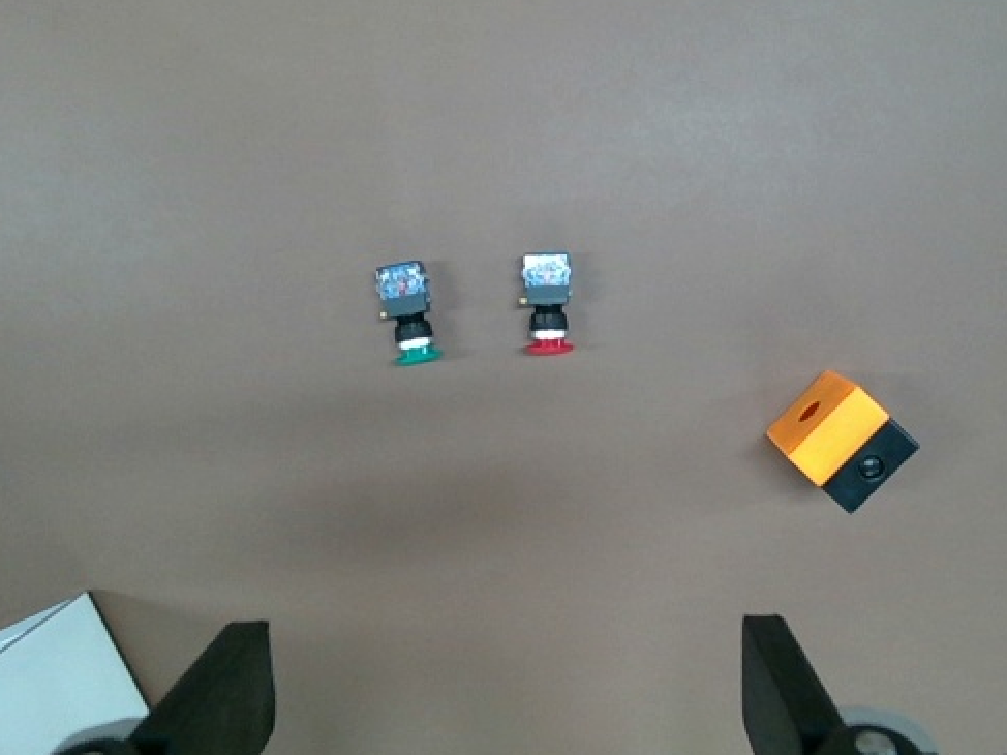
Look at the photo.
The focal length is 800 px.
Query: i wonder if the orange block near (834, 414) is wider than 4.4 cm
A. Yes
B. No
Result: A
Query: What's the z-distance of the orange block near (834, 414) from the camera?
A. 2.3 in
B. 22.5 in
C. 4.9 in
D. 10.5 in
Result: B
